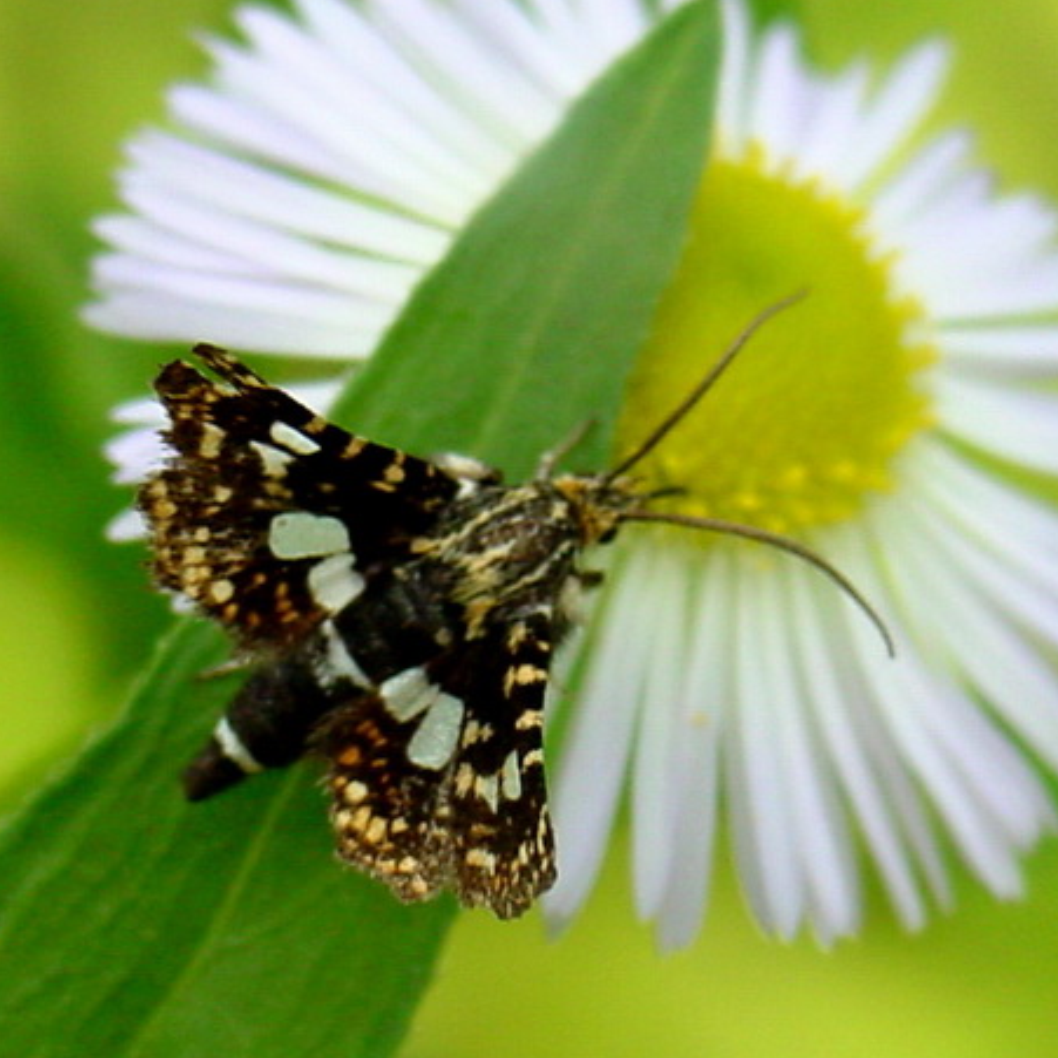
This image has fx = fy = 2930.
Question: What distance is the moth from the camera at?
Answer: 4.7 cm

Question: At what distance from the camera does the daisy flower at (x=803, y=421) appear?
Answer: 5.2 cm

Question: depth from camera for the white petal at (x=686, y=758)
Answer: 5.1 cm

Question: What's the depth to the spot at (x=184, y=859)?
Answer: 4.6 cm

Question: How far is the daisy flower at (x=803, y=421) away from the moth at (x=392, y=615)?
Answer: 0.9 cm

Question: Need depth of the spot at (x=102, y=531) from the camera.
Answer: 6.2 cm

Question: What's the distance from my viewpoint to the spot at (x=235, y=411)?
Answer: 4.6 cm

